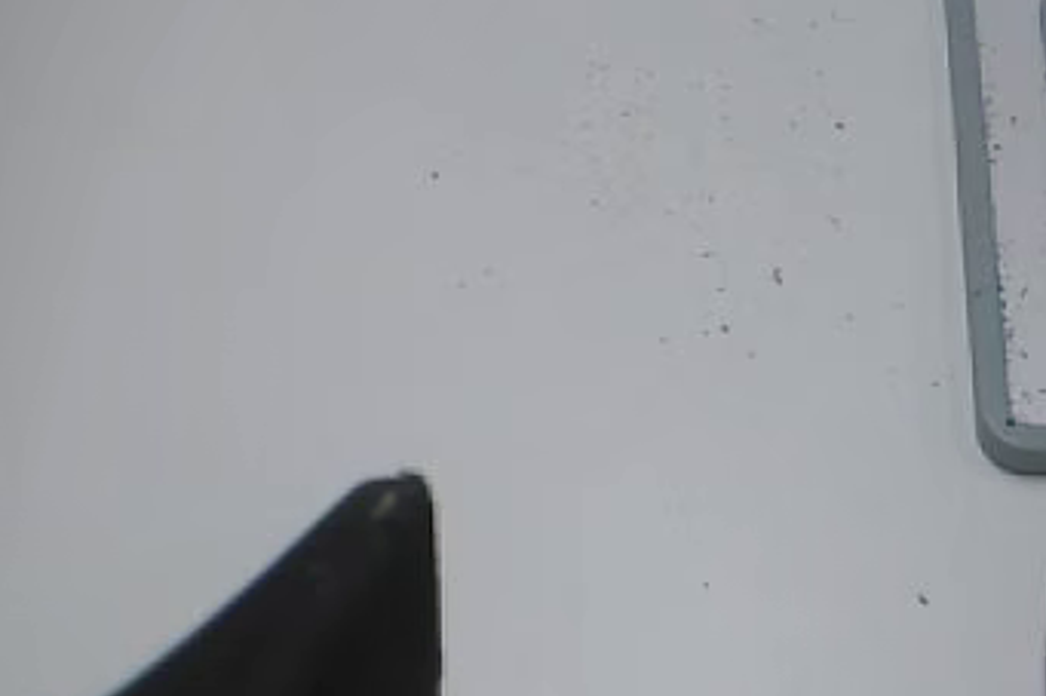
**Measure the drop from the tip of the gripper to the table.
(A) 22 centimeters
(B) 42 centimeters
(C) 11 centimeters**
A

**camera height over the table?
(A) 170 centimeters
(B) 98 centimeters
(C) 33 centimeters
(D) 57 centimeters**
C

